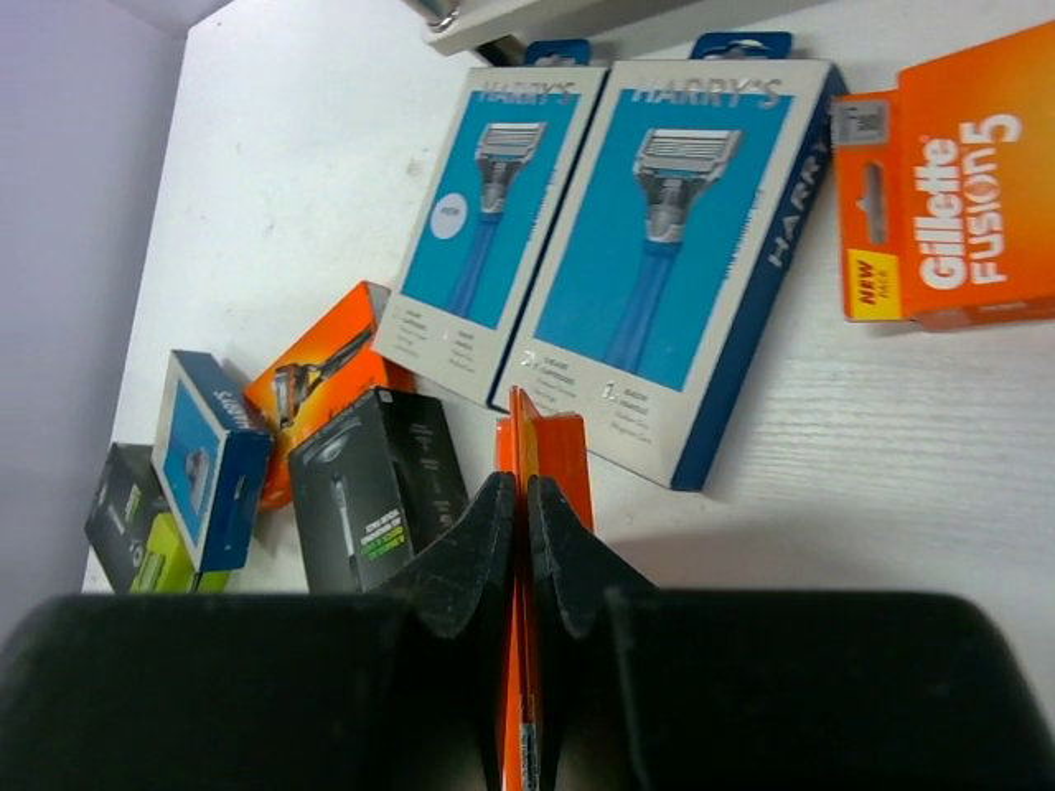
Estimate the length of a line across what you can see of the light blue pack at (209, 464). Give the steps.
Actual span ≈ 15.3 cm
Endpoints: (192, 559), (226, 374)
Span in the image = √((226 − 192)² + (559 − 374)²) = 188 px
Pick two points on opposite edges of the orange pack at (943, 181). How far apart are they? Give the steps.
Actual span ≈ 10.2 cm
Endpoints: (943, 58), (943, 328)
Span in the image = 328 − 58 = 270 px
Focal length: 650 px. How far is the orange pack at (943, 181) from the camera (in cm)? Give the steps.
Distance = focal length × actual span / span in the image = 650 × 10.2 / 270 = 24.6 cm
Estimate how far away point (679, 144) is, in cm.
29.9
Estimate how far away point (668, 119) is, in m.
0.30
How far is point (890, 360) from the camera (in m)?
0.26
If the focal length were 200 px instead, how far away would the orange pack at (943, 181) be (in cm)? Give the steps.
Distance = focal length × actual span / span in the image = 200 × 10.2 / 270 = 7.6 cm
